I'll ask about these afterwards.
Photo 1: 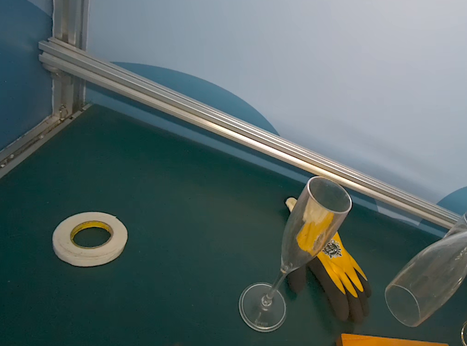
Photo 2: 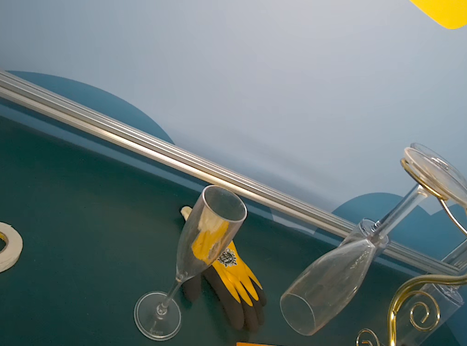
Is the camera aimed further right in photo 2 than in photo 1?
Yes
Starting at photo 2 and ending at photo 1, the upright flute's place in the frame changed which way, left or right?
Right
